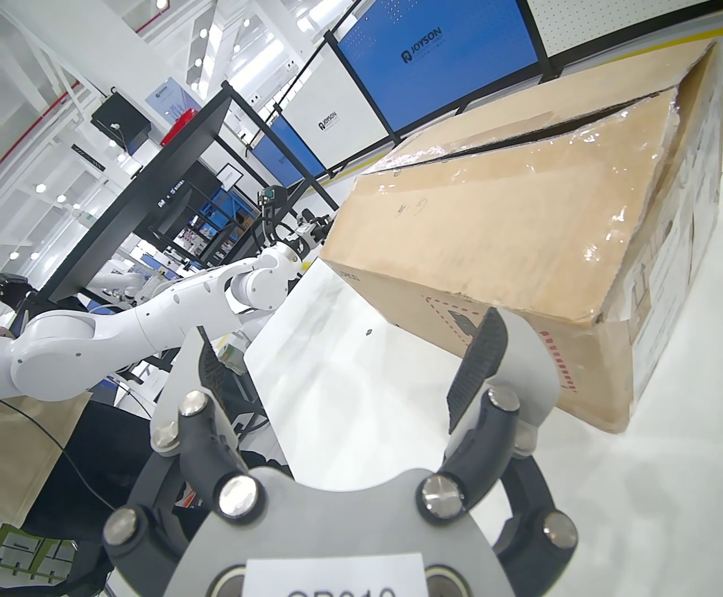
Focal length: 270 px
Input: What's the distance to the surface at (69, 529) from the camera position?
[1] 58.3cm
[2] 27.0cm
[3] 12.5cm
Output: [1]
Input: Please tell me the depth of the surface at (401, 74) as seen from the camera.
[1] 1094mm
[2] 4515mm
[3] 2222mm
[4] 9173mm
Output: [3]
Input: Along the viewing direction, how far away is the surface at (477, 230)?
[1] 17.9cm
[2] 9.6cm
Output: [1]
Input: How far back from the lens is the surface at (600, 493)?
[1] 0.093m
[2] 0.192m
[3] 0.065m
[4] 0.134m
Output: [2]
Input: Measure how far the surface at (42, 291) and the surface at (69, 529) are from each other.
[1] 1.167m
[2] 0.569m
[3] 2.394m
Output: [2]
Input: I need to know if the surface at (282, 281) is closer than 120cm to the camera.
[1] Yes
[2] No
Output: [1]
